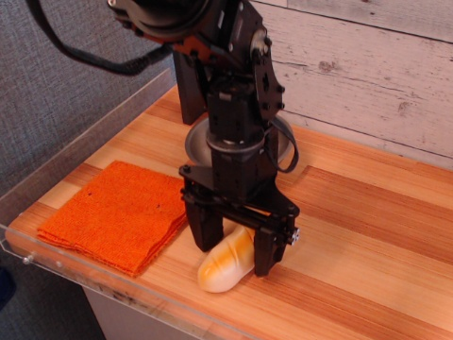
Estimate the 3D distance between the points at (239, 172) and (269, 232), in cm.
4.8
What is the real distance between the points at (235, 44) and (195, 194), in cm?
15.1
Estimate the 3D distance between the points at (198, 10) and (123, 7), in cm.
4.6
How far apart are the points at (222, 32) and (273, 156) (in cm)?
12.5
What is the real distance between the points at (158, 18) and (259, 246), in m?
0.19
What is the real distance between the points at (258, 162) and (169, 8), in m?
0.16
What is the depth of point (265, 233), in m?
0.41
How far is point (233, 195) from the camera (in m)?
0.41
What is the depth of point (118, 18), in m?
0.29
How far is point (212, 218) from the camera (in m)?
0.46
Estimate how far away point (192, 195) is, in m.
0.43
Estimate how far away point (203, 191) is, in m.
0.44
